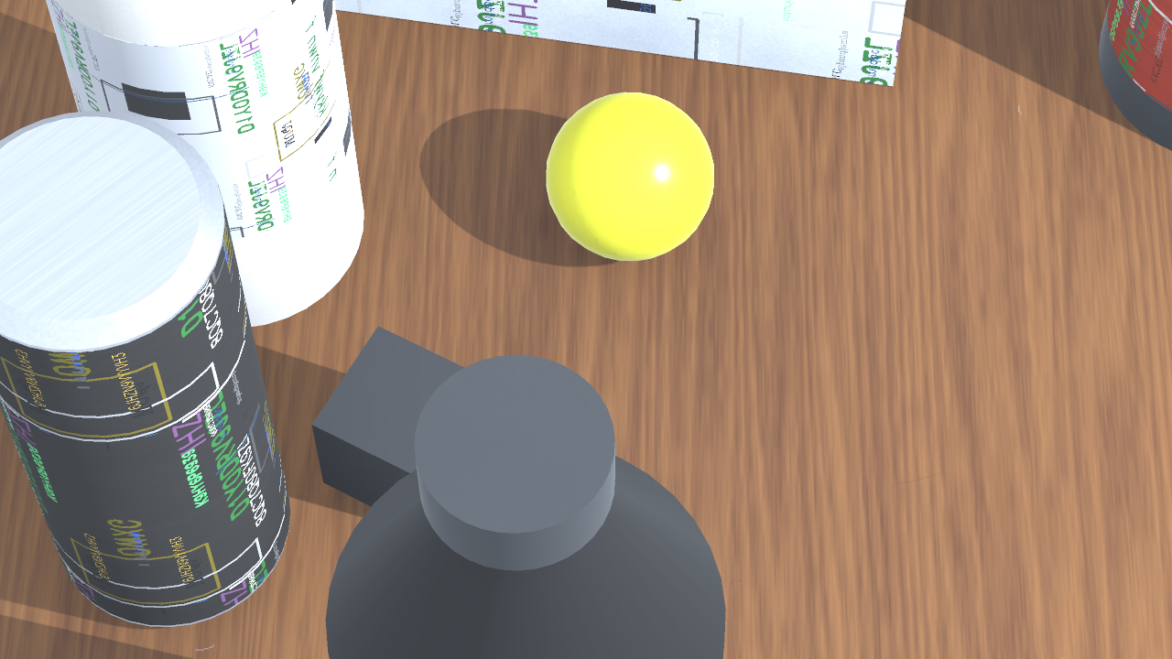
Prompt: i need the depth for the can
Options: 53 centimeters | 26 centimeters | 107 centimeters | 13 centimeters
Response: 53 centimeters

Prompt: Width of the ball please. (Unit: cm)
Response: 4 centimeters

